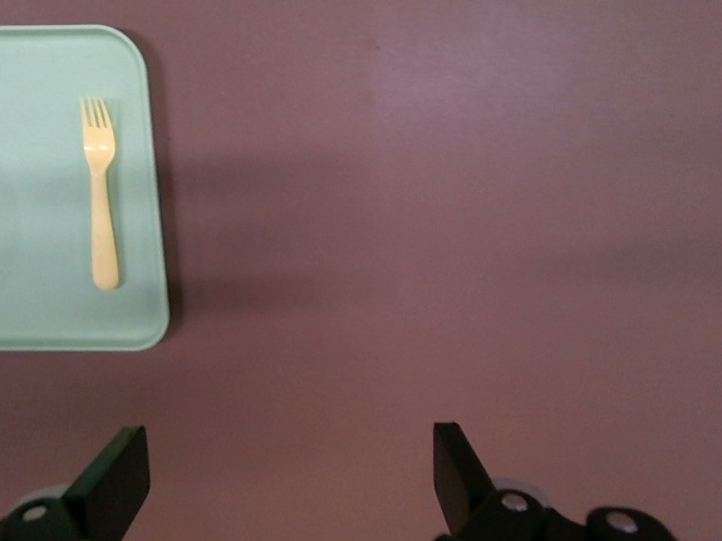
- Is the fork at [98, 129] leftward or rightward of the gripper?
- left
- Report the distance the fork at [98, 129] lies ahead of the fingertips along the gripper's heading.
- approximately 23.8 cm
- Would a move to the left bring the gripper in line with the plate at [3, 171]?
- yes
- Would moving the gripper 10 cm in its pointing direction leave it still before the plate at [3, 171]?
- yes
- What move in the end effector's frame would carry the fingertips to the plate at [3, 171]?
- left 25.0 cm, then up 10.0 cm, then forward 24.7 cm
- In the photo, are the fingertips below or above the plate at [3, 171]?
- below
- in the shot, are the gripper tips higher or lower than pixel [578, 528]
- higher
